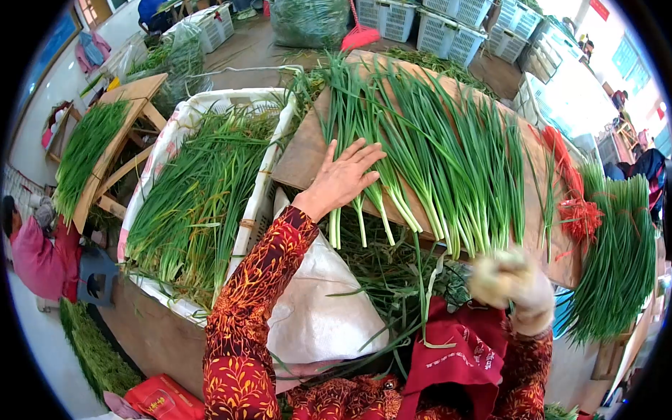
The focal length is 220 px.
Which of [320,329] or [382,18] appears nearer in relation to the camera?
[320,329]

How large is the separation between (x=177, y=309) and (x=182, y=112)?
0.64 meters

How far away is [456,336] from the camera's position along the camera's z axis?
0.844 feet

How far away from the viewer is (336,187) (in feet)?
1.05

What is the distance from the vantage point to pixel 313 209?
0.979 ft

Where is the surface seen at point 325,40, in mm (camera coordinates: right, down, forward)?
(-75, -1096, 1124)

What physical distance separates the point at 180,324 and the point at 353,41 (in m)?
1.83

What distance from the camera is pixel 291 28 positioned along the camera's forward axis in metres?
1.04

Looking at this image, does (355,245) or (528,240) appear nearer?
(528,240)

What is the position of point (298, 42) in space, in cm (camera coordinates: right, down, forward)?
(-25.6, -111.5, 115.3)

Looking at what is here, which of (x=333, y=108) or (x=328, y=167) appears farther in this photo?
(x=333, y=108)

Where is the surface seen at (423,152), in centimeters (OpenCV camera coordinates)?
(16.0, -10.5, 37.3)

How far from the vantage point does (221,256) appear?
1.431ft

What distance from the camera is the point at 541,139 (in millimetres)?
420

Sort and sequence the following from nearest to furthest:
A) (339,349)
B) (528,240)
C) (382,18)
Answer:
(339,349)
(528,240)
(382,18)

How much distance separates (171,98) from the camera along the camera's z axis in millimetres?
897

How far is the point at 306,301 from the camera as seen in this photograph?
336 mm

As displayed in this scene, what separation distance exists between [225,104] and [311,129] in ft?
1.59

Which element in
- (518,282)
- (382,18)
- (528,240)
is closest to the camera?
(518,282)

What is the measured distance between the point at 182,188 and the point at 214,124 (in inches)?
10.79

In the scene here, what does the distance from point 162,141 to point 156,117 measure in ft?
0.94

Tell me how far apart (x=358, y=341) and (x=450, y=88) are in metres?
0.61

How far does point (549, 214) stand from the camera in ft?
1.10
